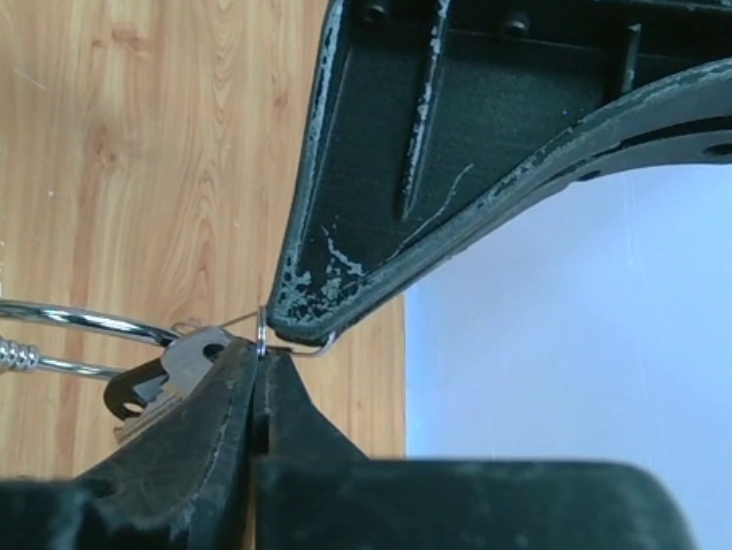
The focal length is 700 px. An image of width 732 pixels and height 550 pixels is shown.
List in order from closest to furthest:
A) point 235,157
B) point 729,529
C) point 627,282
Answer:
point 235,157 < point 729,529 < point 627,282

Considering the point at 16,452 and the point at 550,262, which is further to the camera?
the point at 550,262

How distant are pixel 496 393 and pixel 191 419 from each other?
2.229 ft

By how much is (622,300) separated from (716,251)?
9.2 centimetres

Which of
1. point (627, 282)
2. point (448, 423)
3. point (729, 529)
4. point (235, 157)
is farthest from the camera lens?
point (448, 423)

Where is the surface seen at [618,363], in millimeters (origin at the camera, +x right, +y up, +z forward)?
(240, -85, 700)

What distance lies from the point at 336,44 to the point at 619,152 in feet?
0.224

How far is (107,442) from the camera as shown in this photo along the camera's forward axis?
419 millimetres

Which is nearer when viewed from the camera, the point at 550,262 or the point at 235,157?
the point at 235,157

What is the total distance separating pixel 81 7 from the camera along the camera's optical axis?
443 millimetres

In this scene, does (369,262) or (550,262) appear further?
(550,262)

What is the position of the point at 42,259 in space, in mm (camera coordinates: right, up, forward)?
(-193, 9, 394)

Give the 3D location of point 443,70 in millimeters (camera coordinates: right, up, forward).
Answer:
(16, 44, 153)

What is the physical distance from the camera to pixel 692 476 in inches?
25.64

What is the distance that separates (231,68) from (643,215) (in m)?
0.427

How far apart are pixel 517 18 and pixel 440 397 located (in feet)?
2.164

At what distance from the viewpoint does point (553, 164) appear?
5.74 inches

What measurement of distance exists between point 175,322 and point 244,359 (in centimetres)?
36.9

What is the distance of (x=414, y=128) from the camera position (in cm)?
14.9

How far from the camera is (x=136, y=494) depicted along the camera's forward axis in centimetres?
7.1

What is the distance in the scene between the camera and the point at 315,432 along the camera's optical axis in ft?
0.312

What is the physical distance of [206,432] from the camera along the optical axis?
0.093 metres

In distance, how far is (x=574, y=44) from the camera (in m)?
0.152
